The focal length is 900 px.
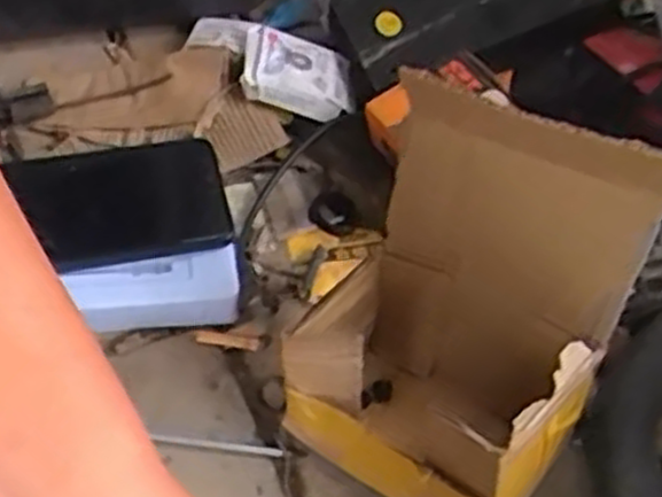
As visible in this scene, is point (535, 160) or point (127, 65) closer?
point (535, 160)

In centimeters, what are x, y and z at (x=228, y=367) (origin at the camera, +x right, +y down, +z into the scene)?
(-6.1, 7.1, 53.3)

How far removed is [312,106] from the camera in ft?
2.08

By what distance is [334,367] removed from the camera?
467mm

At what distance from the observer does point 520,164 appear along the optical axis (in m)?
0.43

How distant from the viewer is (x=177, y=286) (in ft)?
1.75

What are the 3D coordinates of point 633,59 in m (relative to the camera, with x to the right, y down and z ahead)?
(0.212, -0.133, 0.650)

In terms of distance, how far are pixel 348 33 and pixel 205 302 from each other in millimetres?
250

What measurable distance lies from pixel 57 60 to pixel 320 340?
32.1cm

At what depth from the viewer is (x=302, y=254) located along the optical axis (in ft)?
1.92

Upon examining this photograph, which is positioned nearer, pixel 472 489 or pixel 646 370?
pixel 472 489

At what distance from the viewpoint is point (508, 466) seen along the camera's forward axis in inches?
16.48

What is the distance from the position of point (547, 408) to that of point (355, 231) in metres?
0.20

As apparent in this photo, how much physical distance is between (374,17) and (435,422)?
1.145 ft

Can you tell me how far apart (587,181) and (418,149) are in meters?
0.09

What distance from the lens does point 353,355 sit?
0.47 m

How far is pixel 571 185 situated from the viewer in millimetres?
425

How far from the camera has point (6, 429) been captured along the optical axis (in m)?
0.23

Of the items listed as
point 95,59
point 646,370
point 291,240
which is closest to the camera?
point 646,370

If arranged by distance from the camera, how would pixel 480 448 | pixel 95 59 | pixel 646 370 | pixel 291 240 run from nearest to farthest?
pixel 480 448 → pixel 646 370 → pixel 291 240 → pixel 95 59

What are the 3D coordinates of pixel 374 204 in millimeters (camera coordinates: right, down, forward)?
(30, -30, 620)

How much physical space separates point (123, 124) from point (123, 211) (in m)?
0.07

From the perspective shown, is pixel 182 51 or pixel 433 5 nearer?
pixel 182 51
